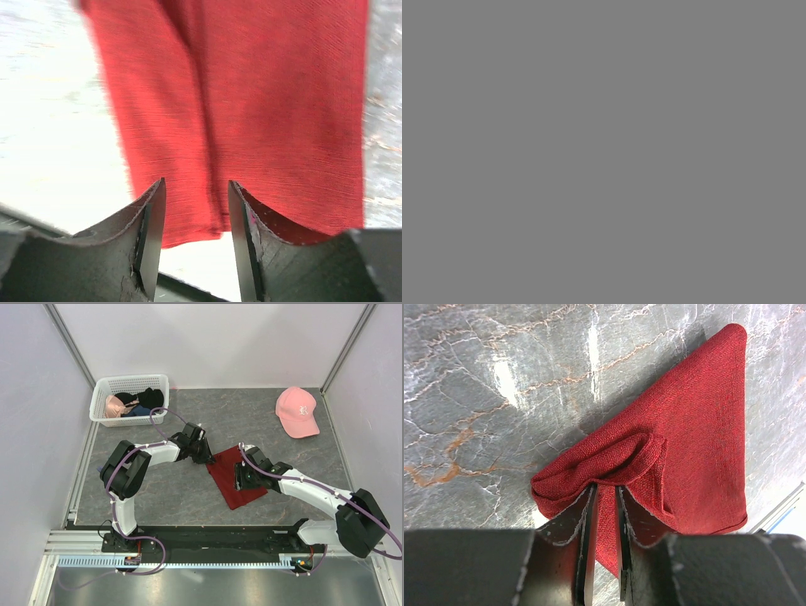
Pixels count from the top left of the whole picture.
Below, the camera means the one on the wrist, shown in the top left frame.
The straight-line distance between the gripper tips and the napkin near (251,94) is 7 cm.
